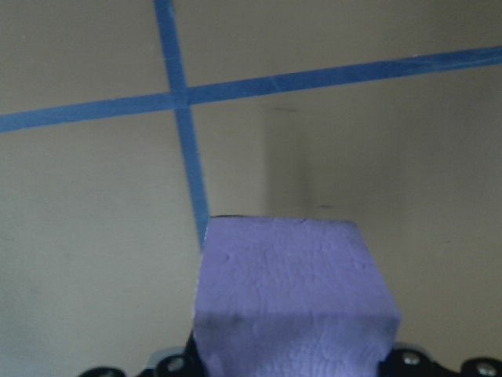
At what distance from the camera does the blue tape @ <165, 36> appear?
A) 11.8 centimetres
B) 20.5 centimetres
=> B)
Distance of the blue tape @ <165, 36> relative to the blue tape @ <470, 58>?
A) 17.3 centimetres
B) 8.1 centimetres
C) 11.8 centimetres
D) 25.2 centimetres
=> A)
